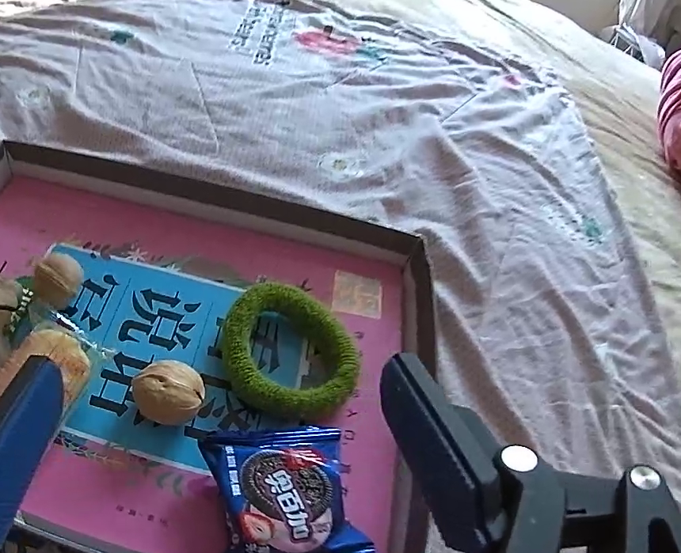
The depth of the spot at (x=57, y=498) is 186 mm.
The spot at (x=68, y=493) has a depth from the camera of 189 mm.
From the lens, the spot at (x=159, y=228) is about 304 mm away.
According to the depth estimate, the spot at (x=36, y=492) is 183 mm from the camera.
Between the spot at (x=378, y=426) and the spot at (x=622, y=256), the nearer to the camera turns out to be the spot at (x=378, y=426).
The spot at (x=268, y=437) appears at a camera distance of 222 mm.
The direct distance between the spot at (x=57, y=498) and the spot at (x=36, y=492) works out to 11 mm.
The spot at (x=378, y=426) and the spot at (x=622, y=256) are 334 mm apart.
